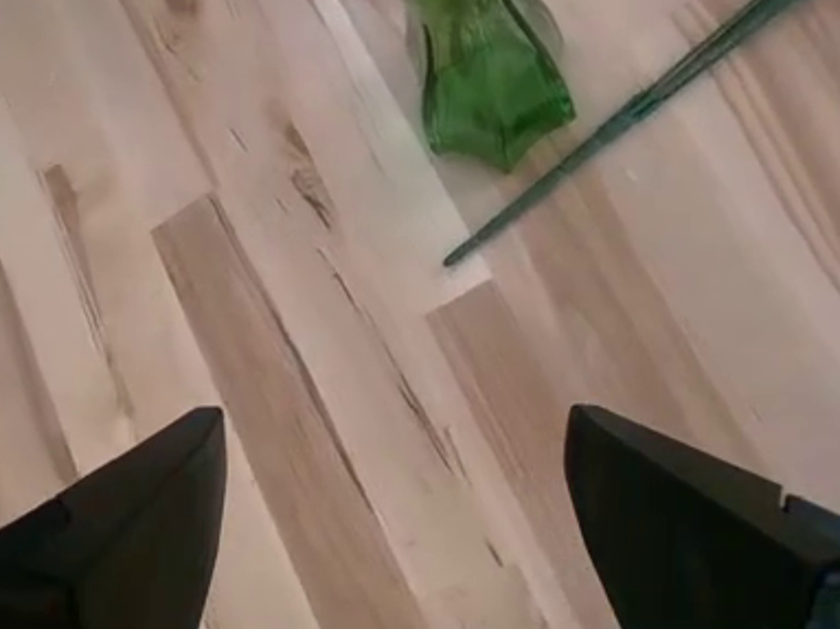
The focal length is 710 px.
Query: Should the loose stem @ (613, 128) go left or right, in this view, to end up in line with the gripper?
Result: left
Query: Is the green vase @ (477, 51) situated farther than 8.6 cm from the tips of the gripper's fingers, straight-line?
Result: yes
